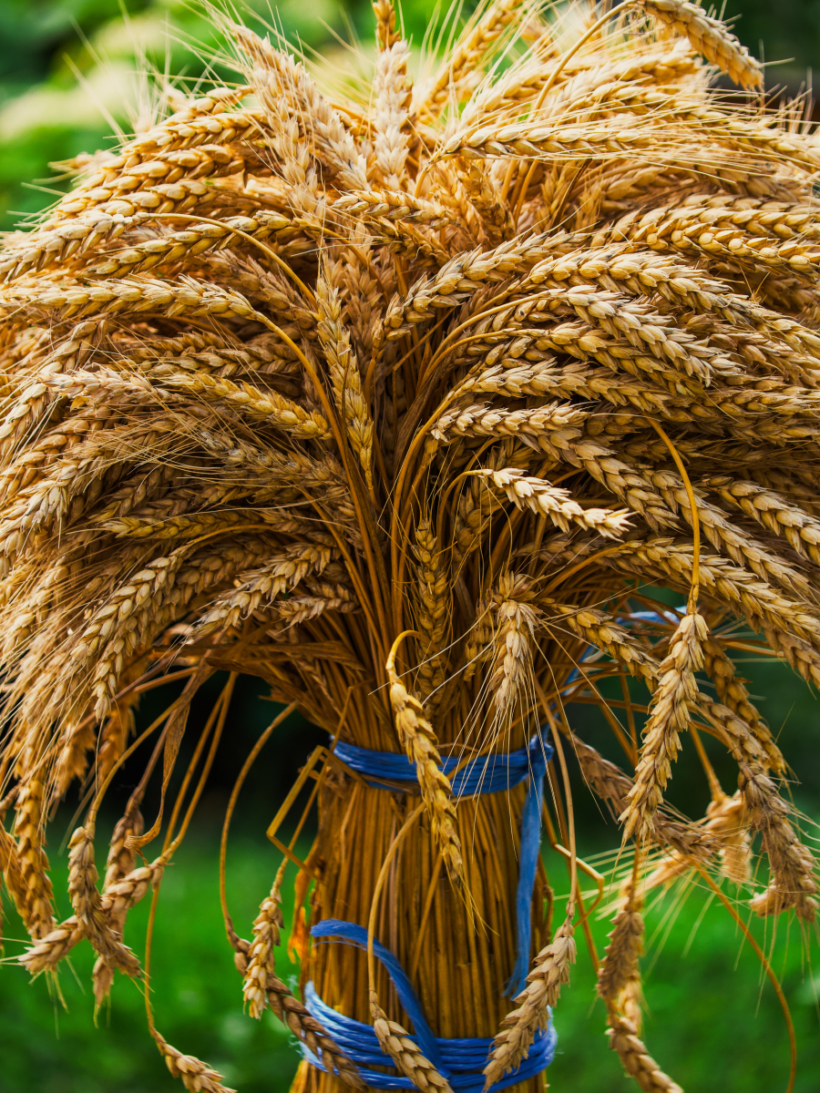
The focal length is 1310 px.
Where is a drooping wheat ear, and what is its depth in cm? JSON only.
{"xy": [344, 375], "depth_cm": 48.7}
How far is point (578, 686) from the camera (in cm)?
58.2
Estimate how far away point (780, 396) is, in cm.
45.8
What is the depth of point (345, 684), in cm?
56.0
